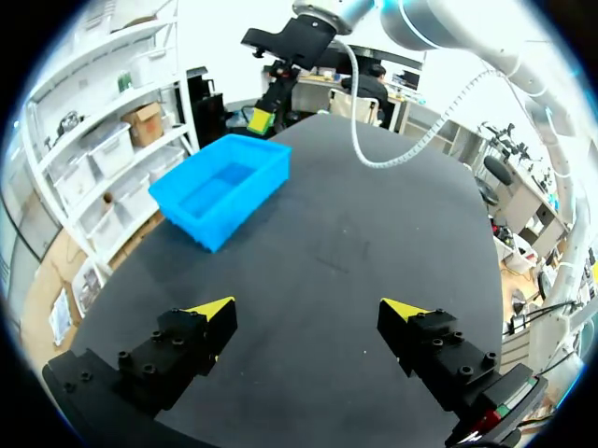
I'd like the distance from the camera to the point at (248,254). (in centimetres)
27.5 centimetres.
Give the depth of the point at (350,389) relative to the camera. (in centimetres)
16.3 centimetres.
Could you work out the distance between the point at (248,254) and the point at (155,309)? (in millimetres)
166 millimetres.
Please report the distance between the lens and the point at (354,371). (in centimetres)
17.9 centimetres.
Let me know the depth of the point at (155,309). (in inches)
7.8 inches.
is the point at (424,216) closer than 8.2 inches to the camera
No.
